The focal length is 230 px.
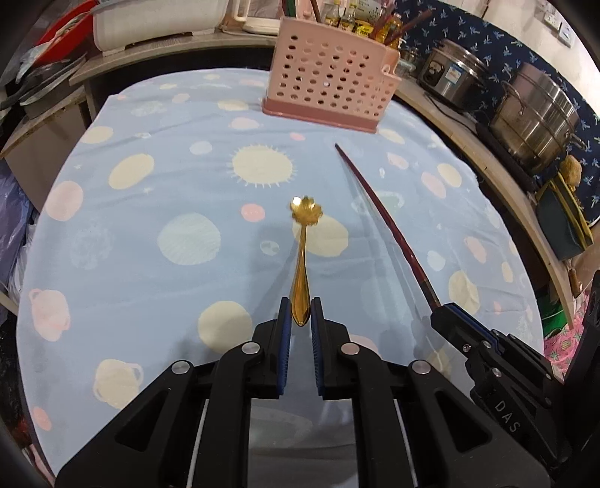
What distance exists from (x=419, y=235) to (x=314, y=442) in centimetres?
21.0

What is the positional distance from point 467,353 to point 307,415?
0.350 feet

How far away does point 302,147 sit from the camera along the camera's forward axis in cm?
25.4

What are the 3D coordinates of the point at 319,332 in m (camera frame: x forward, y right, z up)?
(0.091, 0.008, -0.037)

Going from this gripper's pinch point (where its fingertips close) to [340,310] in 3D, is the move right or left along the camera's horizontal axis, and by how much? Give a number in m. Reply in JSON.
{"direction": "right", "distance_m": 0.028}

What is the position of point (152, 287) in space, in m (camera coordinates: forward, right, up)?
(0.132, -0.101, -0.030)

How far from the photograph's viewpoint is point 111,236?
0.140 meters

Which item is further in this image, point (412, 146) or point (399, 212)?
point (412, 146)

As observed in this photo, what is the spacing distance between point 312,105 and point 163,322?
0.309m

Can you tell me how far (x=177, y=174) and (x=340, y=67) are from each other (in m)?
0.237

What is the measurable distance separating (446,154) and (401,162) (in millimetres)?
196

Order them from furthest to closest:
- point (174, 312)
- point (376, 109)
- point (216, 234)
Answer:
1. point (376, 109)
2. point (216, 234)
3. point (174, 312)

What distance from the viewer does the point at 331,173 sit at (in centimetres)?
23.9

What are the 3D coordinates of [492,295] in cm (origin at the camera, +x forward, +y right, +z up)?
(20.5, 23.5, -6.3)

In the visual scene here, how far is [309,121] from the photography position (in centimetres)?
29.6

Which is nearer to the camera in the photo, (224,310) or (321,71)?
(224,310)

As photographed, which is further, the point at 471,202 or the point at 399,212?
the point at 471,202

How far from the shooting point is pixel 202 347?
12.2 cm

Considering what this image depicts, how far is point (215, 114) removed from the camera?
25.8cm

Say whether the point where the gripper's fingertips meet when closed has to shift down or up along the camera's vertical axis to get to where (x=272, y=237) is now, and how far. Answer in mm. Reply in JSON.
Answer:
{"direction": "up", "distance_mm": 40}

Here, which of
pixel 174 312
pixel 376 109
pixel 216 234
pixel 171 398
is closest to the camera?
pixel 171 398

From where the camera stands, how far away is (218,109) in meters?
0.267

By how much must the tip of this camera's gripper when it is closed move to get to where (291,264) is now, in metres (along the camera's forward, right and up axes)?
(0.039, -0.006, 0.020)

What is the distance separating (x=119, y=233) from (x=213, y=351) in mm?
119

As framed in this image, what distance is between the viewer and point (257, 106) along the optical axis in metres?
0.294

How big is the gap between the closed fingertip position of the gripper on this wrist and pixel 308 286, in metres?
0.032

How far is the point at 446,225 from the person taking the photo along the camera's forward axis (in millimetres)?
247
